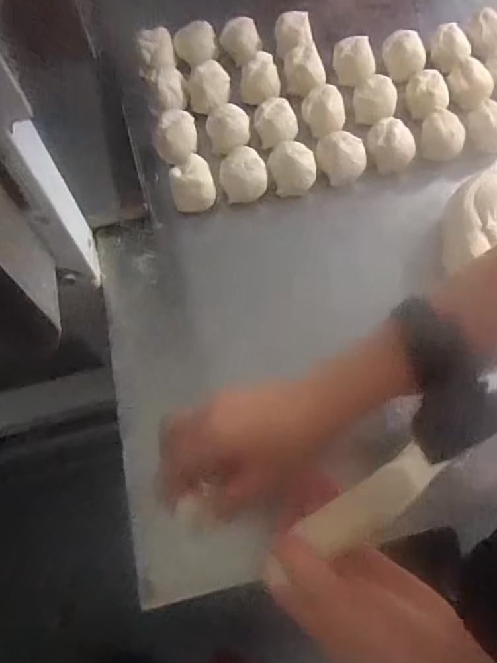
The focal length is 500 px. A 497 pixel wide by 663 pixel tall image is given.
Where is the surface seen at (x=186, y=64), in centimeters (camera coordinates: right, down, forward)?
(-7.3, -31.5, 59.2)

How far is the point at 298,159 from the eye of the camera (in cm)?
50.2

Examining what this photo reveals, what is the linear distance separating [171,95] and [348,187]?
21.9cm

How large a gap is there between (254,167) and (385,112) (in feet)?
0.554

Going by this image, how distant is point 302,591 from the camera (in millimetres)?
295

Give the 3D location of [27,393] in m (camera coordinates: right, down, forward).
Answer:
(-0.297, 0.082, 0.696)

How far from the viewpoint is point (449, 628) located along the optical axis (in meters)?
0.291

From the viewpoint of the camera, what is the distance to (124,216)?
1.607 feet

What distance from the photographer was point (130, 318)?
1.709 feet

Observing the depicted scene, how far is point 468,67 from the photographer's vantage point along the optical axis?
1.798ft

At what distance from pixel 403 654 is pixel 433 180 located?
442mm

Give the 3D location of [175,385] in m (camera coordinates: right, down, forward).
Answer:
(-0.076, 0.057, 0.536)

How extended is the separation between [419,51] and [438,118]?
0.116m

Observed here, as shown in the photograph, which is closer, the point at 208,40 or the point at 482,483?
the point at 482,483

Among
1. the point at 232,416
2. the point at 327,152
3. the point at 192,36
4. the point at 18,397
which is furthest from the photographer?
the point at 18,397

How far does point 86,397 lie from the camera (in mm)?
735

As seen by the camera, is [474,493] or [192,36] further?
[192,36]

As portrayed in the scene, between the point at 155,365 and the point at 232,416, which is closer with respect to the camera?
the point at 232,416

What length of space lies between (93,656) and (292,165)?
81.0 centimetres

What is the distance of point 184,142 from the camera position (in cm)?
53.0

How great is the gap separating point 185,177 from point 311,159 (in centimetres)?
12.9

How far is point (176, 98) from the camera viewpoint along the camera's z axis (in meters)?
0.552

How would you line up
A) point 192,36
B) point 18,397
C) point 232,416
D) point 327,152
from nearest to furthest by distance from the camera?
point 232,416, point 327,152, point 192,36, point 18,397
